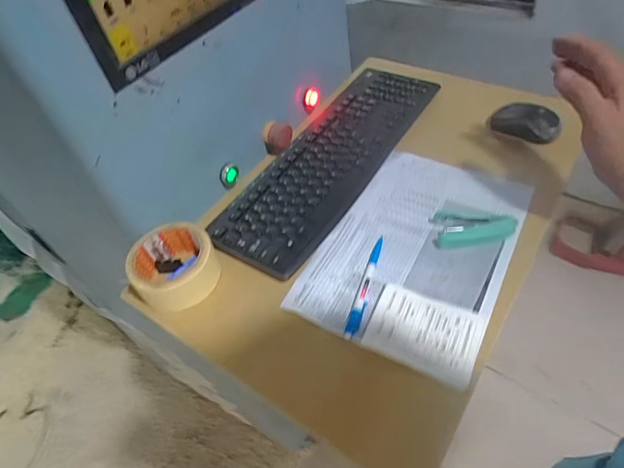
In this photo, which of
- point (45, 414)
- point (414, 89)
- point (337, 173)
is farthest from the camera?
point (45, 414)

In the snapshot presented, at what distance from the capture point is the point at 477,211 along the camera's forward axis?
0.541 m

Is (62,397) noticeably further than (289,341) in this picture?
Yes

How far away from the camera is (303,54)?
73.8 cm

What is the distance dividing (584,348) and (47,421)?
191.6cm

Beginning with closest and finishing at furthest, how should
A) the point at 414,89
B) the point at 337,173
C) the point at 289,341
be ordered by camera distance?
the point at 289,341 → the point at 337,173 → the point at 414,89

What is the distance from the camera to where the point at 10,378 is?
1687mm

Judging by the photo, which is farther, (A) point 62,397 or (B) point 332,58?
(A) point 62,397

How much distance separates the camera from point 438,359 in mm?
428

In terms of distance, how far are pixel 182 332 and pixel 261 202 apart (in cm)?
19.4

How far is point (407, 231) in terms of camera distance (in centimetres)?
54.5

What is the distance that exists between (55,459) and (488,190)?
1.667m

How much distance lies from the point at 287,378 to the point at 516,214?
13.01 inches

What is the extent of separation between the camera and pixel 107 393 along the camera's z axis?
63.13 inches

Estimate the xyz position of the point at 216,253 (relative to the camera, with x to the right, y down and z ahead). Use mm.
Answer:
(-122, 24, 552)

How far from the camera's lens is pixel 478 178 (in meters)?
0.595

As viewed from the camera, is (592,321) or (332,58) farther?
(592,321)

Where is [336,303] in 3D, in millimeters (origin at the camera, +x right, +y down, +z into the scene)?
(27, 78, 489)

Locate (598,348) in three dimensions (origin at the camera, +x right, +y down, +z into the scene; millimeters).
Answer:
(979, 390, 1488)

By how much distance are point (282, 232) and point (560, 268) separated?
4.783 ft

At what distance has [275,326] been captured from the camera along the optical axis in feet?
1.578

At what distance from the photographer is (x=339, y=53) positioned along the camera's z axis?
0.764m

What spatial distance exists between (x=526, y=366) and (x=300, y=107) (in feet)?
4.201
